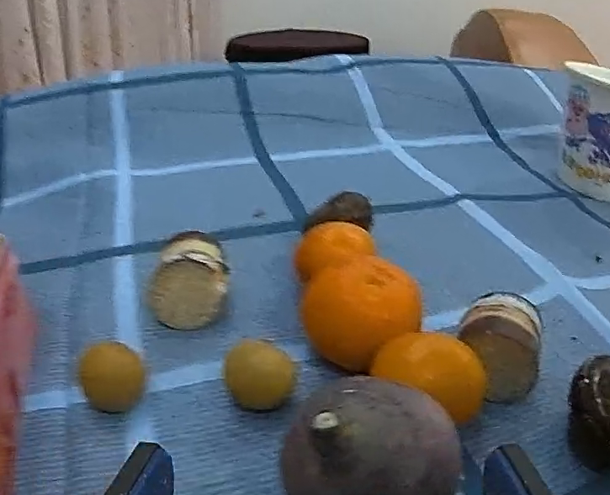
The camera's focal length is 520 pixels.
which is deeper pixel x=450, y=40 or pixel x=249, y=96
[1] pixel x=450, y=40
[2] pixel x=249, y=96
1
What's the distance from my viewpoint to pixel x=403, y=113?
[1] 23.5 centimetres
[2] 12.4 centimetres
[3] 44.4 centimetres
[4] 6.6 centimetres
3
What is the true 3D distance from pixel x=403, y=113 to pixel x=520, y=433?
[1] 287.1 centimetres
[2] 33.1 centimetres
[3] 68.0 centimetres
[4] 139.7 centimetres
2
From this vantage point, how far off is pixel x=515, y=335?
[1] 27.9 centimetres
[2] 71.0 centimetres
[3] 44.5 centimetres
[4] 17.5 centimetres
4
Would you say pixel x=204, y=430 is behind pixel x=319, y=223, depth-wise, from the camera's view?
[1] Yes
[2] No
2
